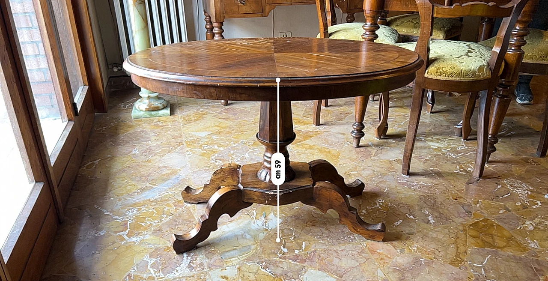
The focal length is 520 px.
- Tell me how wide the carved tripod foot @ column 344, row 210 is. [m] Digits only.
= 0.08
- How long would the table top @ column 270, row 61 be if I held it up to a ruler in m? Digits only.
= 1.05
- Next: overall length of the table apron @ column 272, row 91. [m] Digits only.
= 0.90
